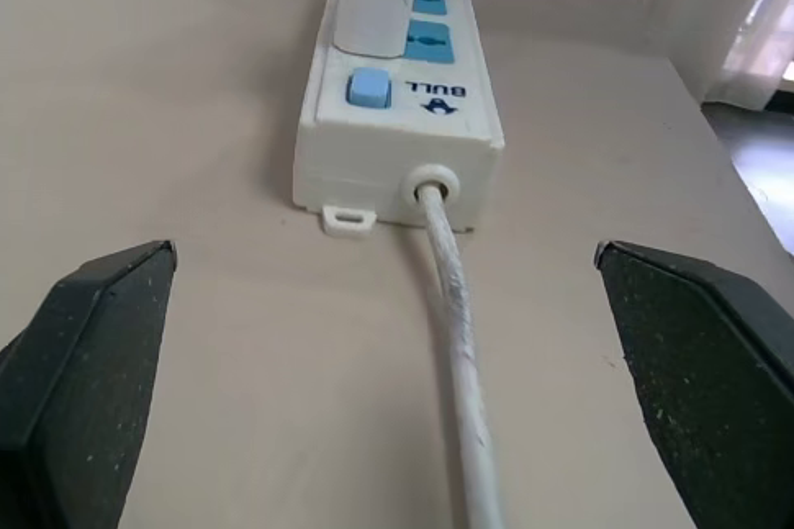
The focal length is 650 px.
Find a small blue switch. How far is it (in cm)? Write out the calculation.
Position in the image: (365, 89)
Edge pixels: (347, 88), (390, 88)
Size in the image = 390 − 347 = 43 px
Physical size ≈ 1.3 cm
Distance = focal length × physical size ÷ size in the image = 650 × 1.3 ÷ 43 = 19.7 cm
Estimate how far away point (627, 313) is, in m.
0.093
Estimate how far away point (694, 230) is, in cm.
22.0
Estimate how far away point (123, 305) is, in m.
0.079
